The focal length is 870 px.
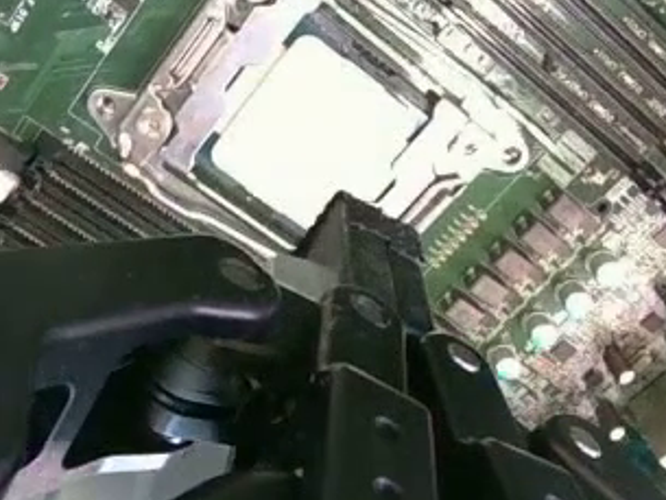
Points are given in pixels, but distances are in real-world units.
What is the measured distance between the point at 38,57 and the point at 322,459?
0.17 m

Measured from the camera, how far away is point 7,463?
7.0cm

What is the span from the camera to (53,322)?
0.290 feet

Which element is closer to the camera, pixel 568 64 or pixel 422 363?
pixel 422 363

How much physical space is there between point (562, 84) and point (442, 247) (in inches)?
2.22

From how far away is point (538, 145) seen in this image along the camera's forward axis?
242 mm

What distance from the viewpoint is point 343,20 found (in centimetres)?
22.1

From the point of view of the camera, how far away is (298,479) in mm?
89

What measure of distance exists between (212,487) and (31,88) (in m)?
0.17

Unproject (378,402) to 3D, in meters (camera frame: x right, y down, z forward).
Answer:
(0.005, 0.018, 0.099)

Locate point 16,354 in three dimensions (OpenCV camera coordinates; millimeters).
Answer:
(-30, 10, 81)

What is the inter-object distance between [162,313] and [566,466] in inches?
2.29

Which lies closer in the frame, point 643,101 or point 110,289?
point 110,289

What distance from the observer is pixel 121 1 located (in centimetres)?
21.8

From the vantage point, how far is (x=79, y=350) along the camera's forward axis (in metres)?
0.09

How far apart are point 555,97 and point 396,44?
0.05 meters

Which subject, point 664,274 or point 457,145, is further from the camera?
point 664,274

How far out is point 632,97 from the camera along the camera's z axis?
0.23 m

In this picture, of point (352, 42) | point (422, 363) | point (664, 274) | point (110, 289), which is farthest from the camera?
point (664, 274)

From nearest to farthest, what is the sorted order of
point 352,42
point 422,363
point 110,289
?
point 110,289, point 422,363, point 352,42

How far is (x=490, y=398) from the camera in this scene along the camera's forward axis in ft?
0.40

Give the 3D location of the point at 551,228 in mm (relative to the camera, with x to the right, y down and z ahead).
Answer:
(62, -6, 249)

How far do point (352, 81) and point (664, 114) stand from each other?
0.282 feet
